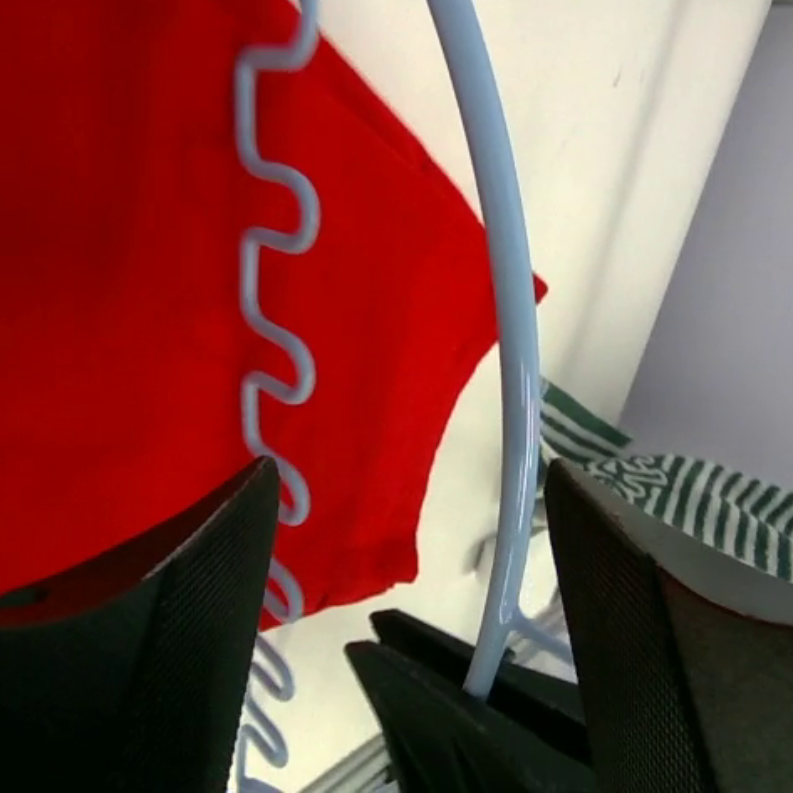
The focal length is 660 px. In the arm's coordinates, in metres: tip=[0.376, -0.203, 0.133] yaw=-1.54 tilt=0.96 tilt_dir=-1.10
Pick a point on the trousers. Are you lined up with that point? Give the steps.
Trousers: pixel (88, 324)
Where the gripper would land if lowered vertically: (159, 356)
Error right in the image ≈ -0.018 m
Error up in the image ≈ 0.017 m
Image right, in the arm's axes = (cos(yaw), sin(yaw)) = (cos(-1.54), sin(-1.54)) = (0.031, -1.000)
Image up, in the arm's axes = (-sin(yaw), cos(yaw)) = (1.000, 0.031)
Move = error right × image right + error up × image up = -0.018 × (0.031, -1.000) + 0.017 × (1.000, 0.031) = (0.016, 0.019) m
New position = tip + move = (0.376, -0.203) + (0.016, 0.019) = (0.392, -0.184) m
Length of the move = √(0.016² + 0.019²) = 0.025 m
Lined up (within 0.02 m)? 0.025 ≥ 0.02, so no
